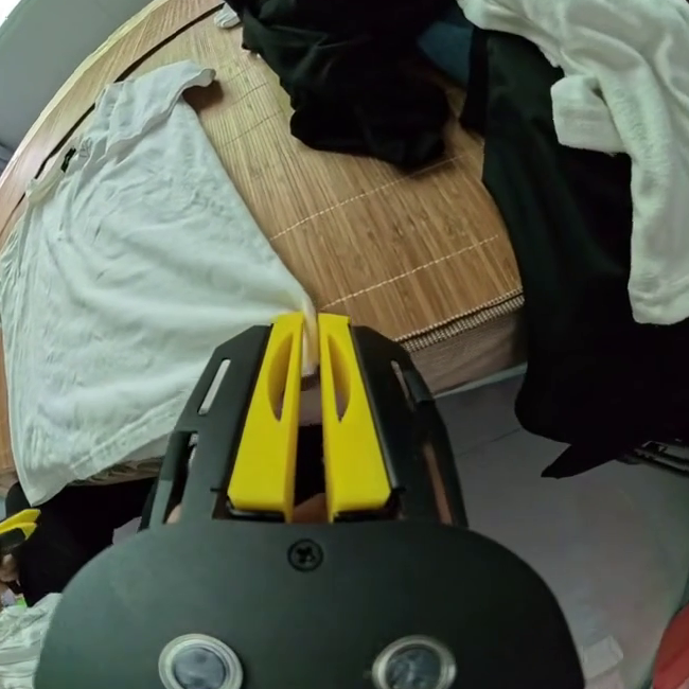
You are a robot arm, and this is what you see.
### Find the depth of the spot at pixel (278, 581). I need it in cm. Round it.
Approx. 4cm.

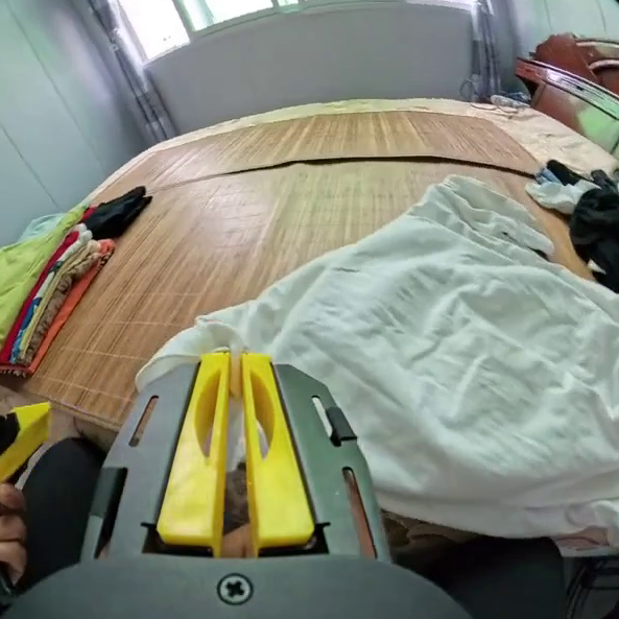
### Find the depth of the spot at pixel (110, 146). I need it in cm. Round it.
Approx. 203cm.

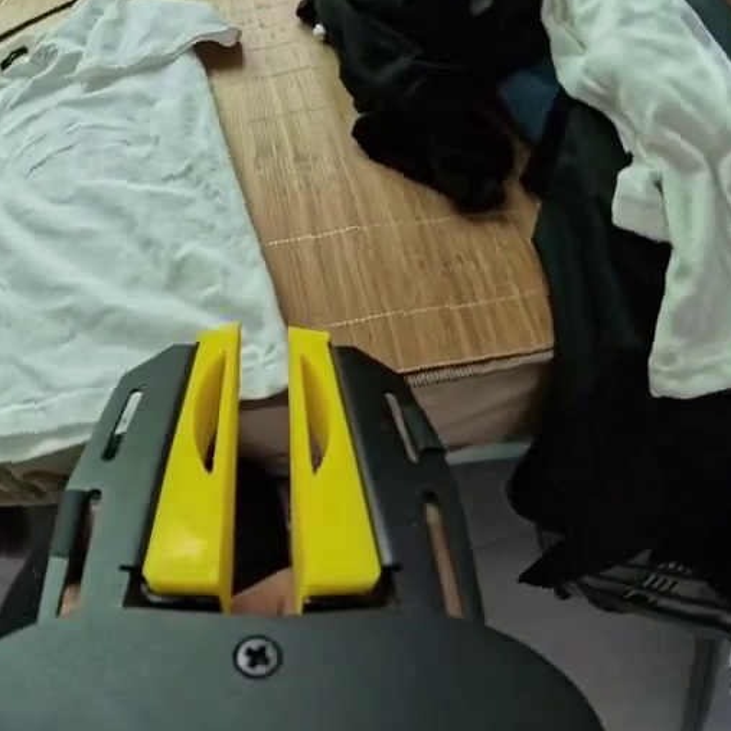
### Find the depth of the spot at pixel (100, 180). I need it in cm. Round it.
Approx. 31cm.

